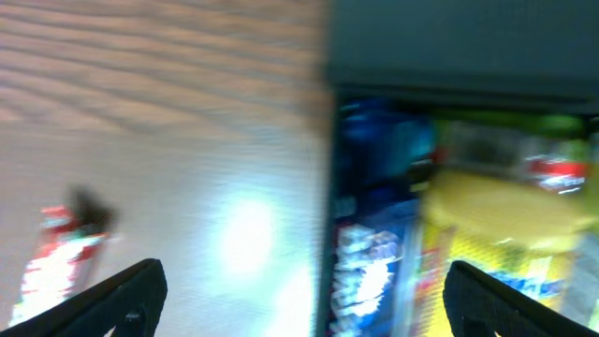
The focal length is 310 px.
(1) What depth would a depth sensor at the camera report for the blue packet seen at (x=375, y=233)? Roughly is fine. Don't use digits.
Solution: one hundred thirty-six millimetres
(2) What depth would a depth sensor at the camera report for the small red-and-white packet seen at (x=54, y=264)? Roughly is fine. Don't use digits.
Solution: two hundred one millimetres
(3) In this wrist-cam shot, is the small red-and-white packet seen at (x=54, y=264) right of the fingers? (Y/N)
Solution: N
(4) By how much, and which way, is the blue packet seen at (x=375, y=233) off to the side of the gripper? Roughly is fine. Don't use digits.
Solution: right thirty-four millimetres
